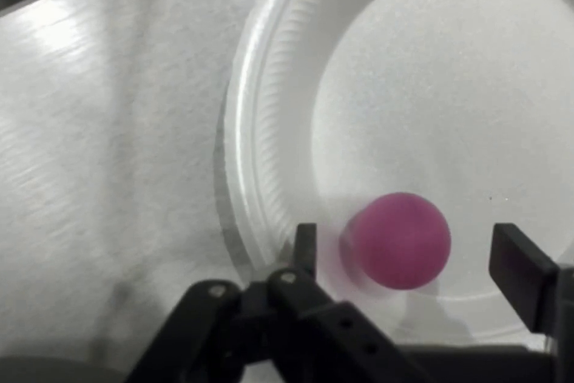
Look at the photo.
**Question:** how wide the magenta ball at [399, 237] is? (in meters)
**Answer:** 0.038 meters

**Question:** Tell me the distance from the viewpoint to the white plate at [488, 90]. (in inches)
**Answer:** 7.9 inches

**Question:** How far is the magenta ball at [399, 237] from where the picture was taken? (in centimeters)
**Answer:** 16.3 centimeters

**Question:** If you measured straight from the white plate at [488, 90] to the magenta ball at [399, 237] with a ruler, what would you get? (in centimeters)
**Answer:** 8.7 centimeters

